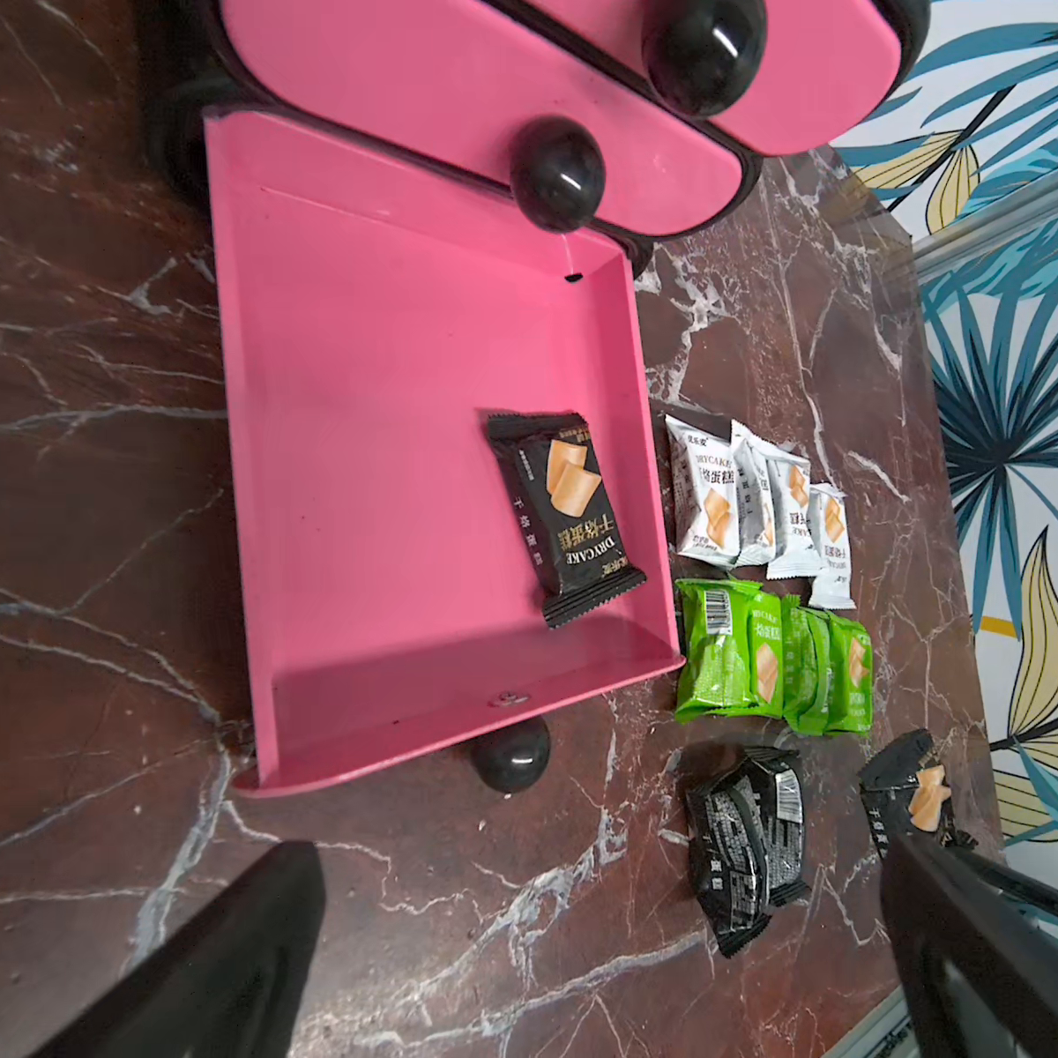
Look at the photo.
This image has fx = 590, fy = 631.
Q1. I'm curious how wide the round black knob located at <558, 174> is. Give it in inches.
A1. My estimate is 1.2 in.

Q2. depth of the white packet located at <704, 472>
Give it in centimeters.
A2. 34.4 cm or so.

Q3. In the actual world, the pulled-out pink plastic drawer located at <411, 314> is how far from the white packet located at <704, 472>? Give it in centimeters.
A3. They're about 18.0 cm apart.

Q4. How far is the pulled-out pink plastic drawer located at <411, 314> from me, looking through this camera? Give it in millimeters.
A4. Somewhere near 237 mm.

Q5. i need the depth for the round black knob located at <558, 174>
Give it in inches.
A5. The camera is 7.0 in from the round black knob located at <558, 174>.

